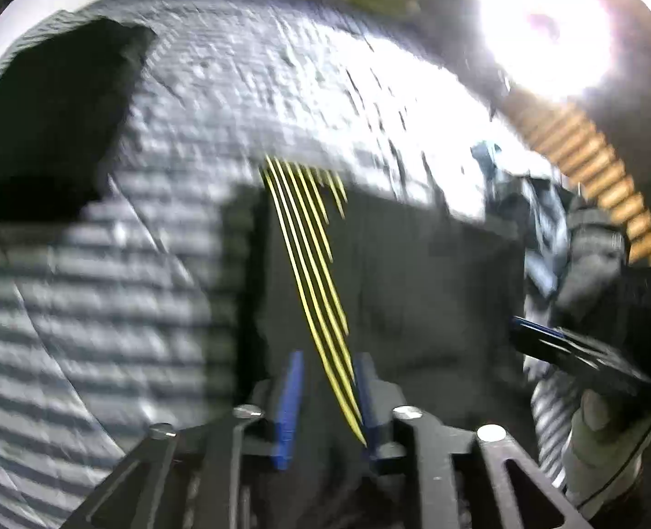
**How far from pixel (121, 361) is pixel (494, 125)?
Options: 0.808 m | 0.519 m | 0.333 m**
0.808 m

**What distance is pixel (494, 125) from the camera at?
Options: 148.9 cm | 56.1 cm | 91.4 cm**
56.1 cm

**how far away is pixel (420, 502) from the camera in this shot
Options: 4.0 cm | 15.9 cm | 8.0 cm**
4.0 cm

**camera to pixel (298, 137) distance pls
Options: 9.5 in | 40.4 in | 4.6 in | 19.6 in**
9.5 in

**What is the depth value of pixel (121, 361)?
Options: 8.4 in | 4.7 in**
4.7 in

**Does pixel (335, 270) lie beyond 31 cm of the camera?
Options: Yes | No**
No

